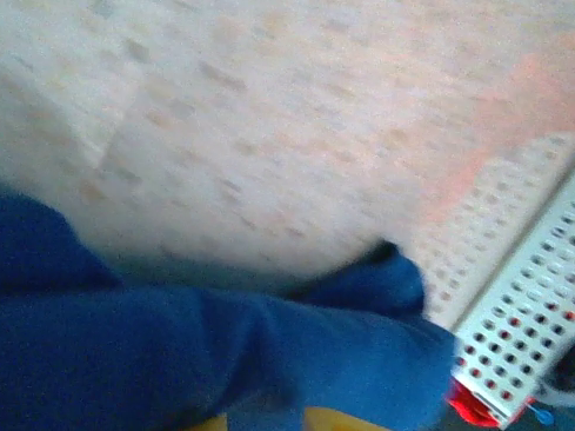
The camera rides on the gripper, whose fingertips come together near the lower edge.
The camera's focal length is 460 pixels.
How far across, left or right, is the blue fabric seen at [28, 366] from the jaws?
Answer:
2.9cm left
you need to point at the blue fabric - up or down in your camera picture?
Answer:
up
